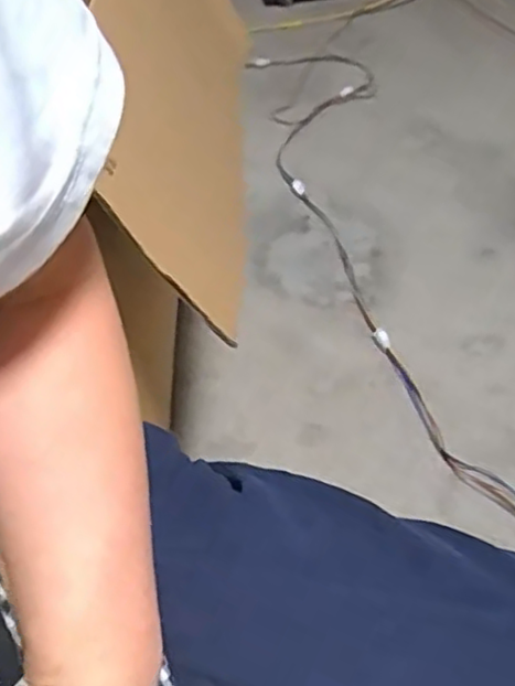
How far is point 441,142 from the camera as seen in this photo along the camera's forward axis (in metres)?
1.466

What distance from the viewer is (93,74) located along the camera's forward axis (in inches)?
10.53

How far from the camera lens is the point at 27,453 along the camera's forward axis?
0.988 ft

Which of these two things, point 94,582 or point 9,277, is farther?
point 94,582

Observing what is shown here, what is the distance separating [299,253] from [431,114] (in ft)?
1.854

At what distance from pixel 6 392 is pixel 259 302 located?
2.778 feet

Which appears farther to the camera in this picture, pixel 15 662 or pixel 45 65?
pixel 15 662

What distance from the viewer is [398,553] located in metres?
0.338

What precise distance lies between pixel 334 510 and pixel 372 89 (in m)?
1.387

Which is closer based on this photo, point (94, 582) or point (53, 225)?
point (53, 225)

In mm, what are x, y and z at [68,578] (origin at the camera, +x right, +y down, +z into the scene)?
(-77, 97, 291)

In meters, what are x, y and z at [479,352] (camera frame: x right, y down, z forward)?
(0.320, 0.016, 1.019)

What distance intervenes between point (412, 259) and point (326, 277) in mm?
150

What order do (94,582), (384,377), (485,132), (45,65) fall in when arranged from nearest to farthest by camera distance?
1. (45,65)
2. (94,582)
3. (384,377)
4. (485,132)

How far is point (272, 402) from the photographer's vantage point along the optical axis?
95.4 centimetres

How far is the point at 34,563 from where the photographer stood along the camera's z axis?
291 mm

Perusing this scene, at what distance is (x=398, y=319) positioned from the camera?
1089 millimetres

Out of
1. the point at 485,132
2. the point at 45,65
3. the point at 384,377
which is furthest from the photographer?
the point at 485,132

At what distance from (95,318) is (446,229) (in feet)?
3.231

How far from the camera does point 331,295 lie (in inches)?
44.95

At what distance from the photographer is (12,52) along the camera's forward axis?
0.233 meters

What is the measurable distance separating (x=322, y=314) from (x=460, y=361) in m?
0.224

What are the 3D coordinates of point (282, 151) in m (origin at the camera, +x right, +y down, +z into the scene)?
(0.052, -0.347, 1.399)
